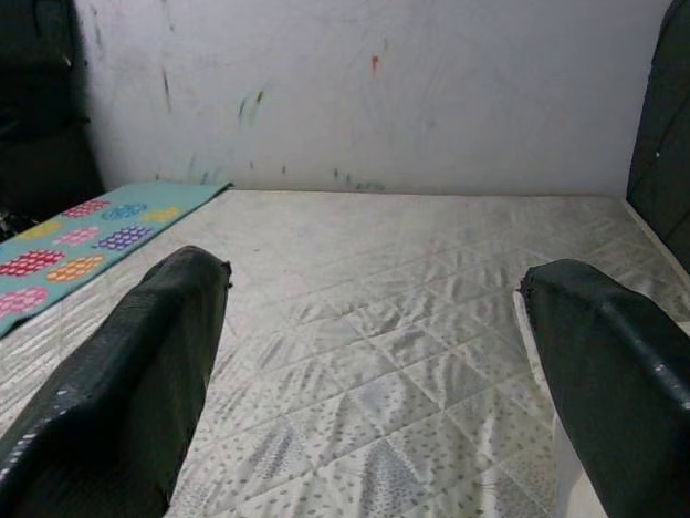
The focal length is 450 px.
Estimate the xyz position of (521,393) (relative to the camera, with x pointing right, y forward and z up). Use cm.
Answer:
(24.4, 62.7, -18.6)

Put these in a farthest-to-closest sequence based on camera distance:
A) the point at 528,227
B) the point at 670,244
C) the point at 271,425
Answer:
the point at 528,227, the point at 670,244, the point at 271,425

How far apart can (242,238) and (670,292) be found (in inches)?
36.32

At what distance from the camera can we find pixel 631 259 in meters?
0.90

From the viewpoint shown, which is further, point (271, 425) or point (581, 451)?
point (271, 425)

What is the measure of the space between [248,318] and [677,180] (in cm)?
88.3

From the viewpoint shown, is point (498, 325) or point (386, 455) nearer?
point (386, 455)

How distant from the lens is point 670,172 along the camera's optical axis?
0.92 m

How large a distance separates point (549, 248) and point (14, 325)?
43.70 inches

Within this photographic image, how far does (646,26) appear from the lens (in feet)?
3.33

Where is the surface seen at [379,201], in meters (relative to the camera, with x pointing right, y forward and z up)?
(0.101, 1.303, 0.164)

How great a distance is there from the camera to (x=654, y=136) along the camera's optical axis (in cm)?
100.9

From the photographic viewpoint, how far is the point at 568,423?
0.287 ft

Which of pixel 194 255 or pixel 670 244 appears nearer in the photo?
pixel 194 255

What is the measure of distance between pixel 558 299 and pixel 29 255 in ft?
4.62

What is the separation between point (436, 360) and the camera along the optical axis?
0.69 meters

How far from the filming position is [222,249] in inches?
43.78

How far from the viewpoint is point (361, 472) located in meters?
0.53

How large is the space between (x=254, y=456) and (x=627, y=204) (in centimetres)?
106.2

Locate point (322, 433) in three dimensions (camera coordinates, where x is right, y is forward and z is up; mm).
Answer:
(-30, 587, -226)

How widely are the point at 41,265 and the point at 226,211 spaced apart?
49.0 centimetres

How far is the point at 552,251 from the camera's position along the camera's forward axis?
3.150 ft

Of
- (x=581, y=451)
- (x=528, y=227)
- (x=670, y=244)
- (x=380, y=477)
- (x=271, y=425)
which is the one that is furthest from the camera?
(x=528, y=227)
